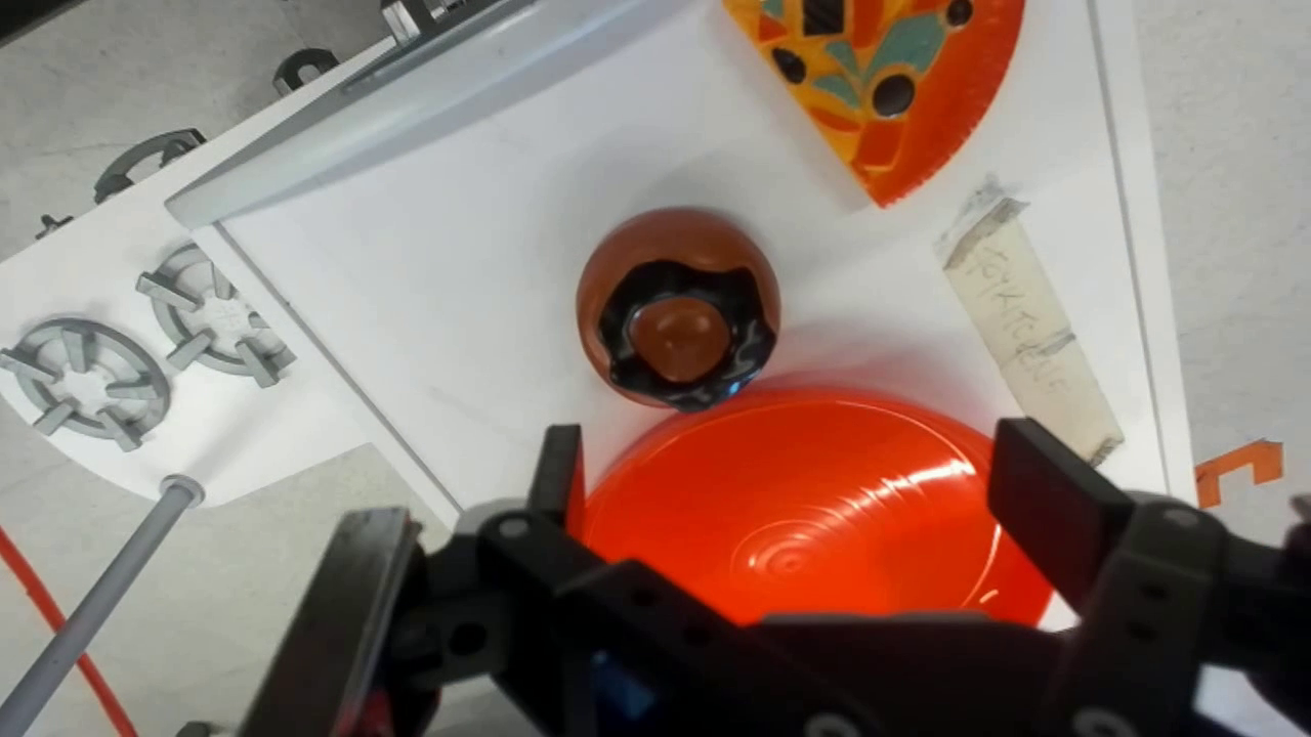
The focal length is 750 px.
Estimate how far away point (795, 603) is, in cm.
31.0
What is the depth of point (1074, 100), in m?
0.201
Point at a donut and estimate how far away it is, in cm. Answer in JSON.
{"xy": [679, 333], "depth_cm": 20.5}
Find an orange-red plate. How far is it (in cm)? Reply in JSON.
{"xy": [809, 502], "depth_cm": 27.8}
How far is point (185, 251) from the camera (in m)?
0.628
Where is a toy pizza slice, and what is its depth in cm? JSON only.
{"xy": [901, 93], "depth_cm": 18.5}
